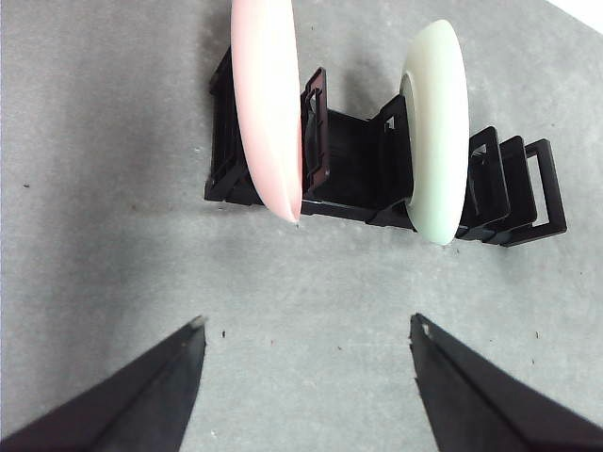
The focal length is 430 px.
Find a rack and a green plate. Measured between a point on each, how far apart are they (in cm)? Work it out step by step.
Rack: pixel (378, 178), depth ≈ 45.0 cm
Green plate: pixel (435, 128), depth ≈ 32.1 cm
Difference across the image ≈ 3.2 cm
Depth difference = 45.0 - 32.1 = 12.9 cm
Straight-line distance = √(difference across the image² + depth difference²) = √(3.2² + 12.9²) = 13.3 cm
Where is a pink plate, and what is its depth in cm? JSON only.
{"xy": [269, 103], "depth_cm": 25.1}
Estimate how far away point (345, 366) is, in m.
0.390
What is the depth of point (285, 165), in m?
0.272
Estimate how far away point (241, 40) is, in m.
0.248
